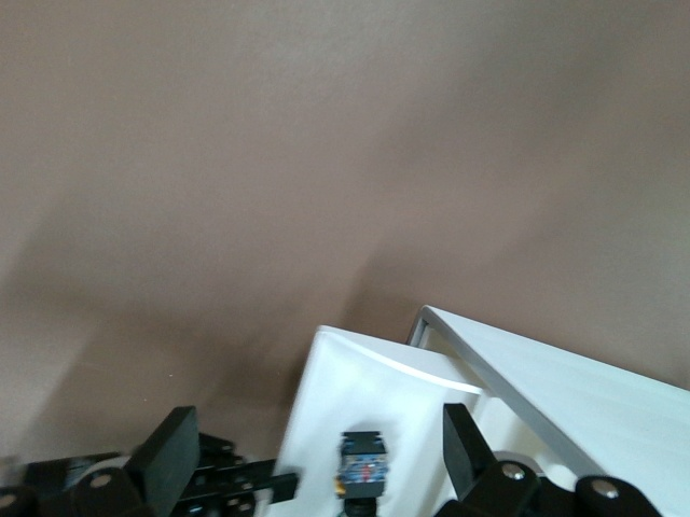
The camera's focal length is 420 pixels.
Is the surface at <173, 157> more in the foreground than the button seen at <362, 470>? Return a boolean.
False
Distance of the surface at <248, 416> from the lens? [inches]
16.1
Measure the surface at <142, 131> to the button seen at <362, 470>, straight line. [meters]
0.325
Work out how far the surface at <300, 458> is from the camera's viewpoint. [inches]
12.7
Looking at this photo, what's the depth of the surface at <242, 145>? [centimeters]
36.1
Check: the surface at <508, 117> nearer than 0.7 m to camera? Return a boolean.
True
